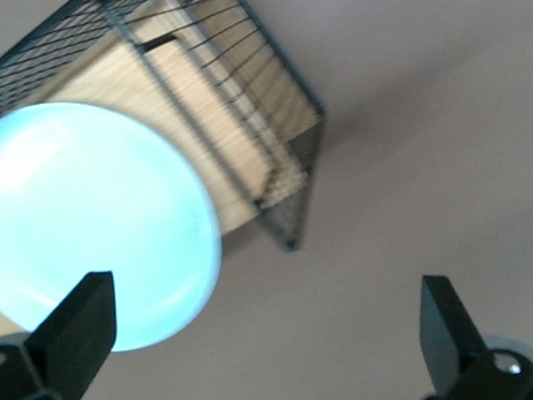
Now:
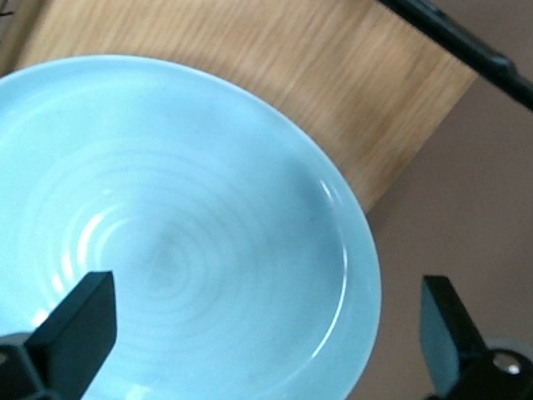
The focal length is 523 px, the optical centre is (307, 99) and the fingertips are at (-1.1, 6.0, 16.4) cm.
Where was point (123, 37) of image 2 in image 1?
[93, 98]
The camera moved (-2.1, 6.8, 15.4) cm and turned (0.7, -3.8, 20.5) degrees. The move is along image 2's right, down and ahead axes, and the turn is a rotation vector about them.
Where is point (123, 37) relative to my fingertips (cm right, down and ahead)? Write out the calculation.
Match in image 1: (93, 98)
Lens distortion: small
Corrected for the turn = (93, 98) rotated by (-0.7, 3.8, -20.5) degrees = (146, 171)
Disparity in y = 171 − 37 = 134 px
Pixels from centre = 171 − 99 = 72 px
Depth = (focal length × move down − pixels from centre × move ahead) ÷ disparity = (523 × 6.8 − 72 × 15.4) ÷ 134 = (3556.4 − 1108.8) ÷ 134 = 2447.6 ÷ 134 = 18.3 cm
Right of the camera = (x − centre x) × depth ÷ focal length = (123 − 307) × 18.3 ÷ 523 = -6.4 cm
Down from the camera = (y − centre y) × depth ÷ focal length = (37 − 99) × 18.3 ÷ 523 = -2.2 cm
From the fingertips = (right, down, depth) − fingertips = (-6.4, -2.2, 18.3) − (-1.1, 6.0, 16.4) = (-5.3, -8.2, 1.9) cm
Would the fingertips close on that exact spot? no
